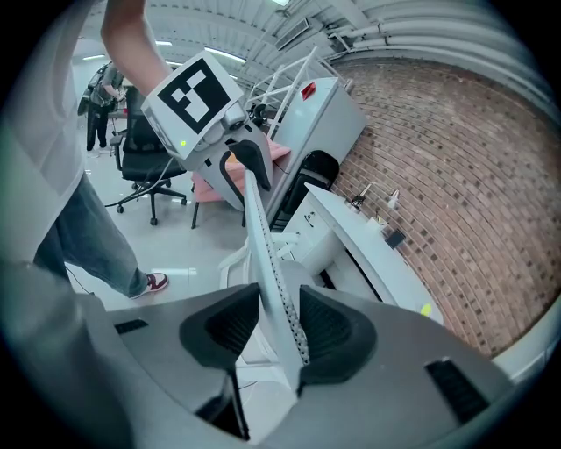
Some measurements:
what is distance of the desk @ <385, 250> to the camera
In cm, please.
It's about 65.9 centimetres away.
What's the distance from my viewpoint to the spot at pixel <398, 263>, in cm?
Approximately 61.7 centimetres.
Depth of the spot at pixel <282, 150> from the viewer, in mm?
About 988 millimetres from the camera.
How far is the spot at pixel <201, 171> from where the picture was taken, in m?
That's 0.139 metres.
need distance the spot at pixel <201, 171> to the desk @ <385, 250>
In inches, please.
Straight line: 35.9 inches.
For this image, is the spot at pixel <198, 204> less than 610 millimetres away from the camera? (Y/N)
N
